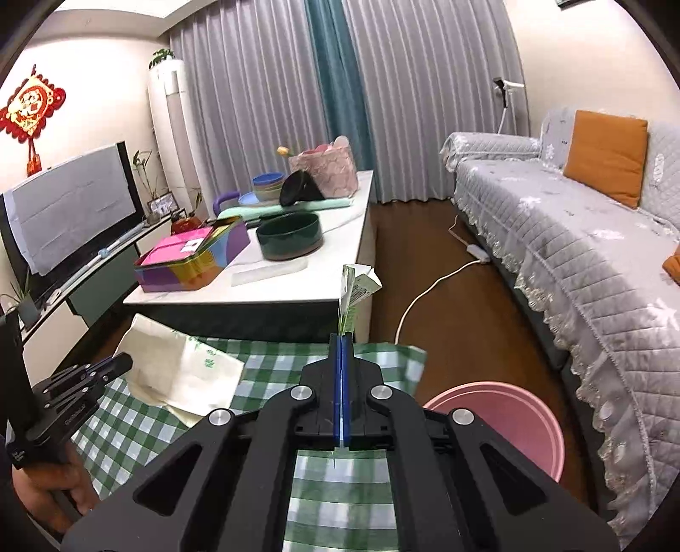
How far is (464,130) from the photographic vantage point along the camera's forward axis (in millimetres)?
1685

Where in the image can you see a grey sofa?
(574, 238)

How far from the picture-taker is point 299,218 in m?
0.592

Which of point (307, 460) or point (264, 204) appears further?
point (264, 204)

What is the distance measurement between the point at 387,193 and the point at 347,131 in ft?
2.061

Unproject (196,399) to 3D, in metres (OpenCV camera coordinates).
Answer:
(-0.155, 0.131, 0.231)

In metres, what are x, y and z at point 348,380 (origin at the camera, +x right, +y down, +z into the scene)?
(0.003, 0.036, 0.089)

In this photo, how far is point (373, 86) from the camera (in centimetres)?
161.9

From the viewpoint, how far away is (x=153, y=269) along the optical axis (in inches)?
18.51

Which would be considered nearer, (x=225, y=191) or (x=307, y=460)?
(x=307, y=460)

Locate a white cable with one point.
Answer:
[425,293]

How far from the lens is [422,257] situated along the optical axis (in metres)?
1.264

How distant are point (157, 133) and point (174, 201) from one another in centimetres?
65.7

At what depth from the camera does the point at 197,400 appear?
0.231 m

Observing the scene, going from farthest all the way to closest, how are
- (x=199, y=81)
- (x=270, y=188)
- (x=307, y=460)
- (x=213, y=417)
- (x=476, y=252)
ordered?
(x=199, y=81)
(x=476, y=252)
(x=270, y=188)
(x=307, y=460)
(x=213, y=417)

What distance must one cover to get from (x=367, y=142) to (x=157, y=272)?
1884 mm

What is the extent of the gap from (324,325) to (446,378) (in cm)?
45.4

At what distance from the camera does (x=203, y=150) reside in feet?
6.268

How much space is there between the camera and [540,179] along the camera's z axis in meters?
0.835
